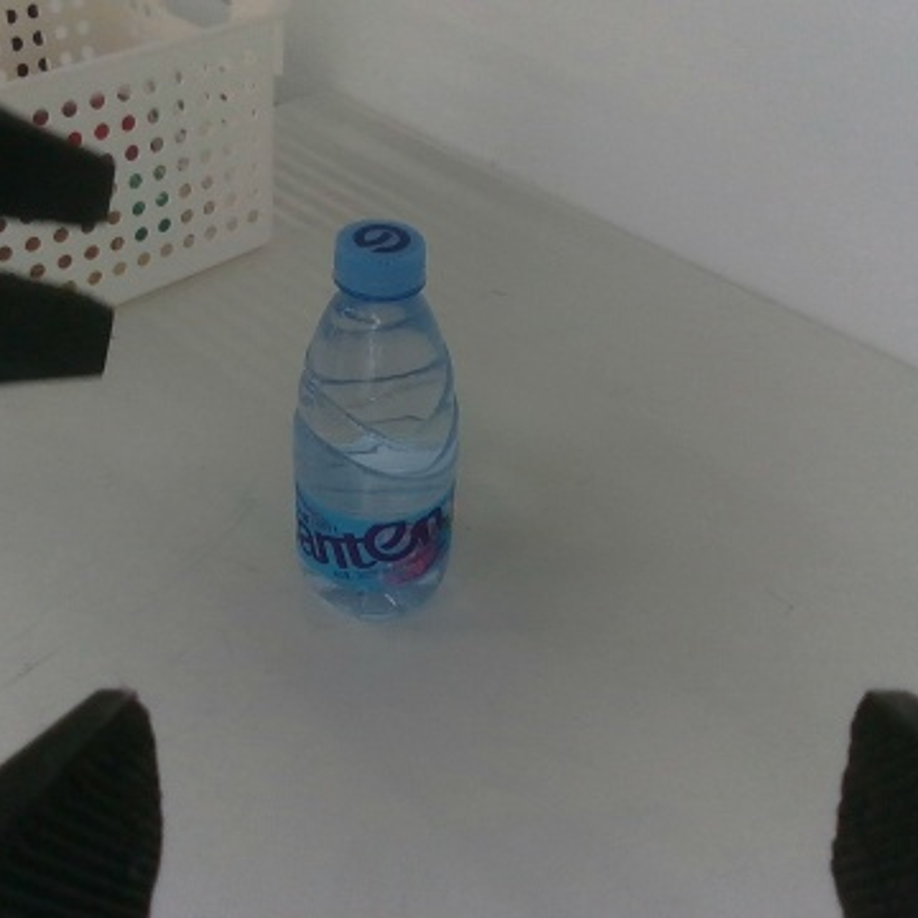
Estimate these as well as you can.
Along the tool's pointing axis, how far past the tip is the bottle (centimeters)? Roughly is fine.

29 cm

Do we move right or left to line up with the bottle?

Left

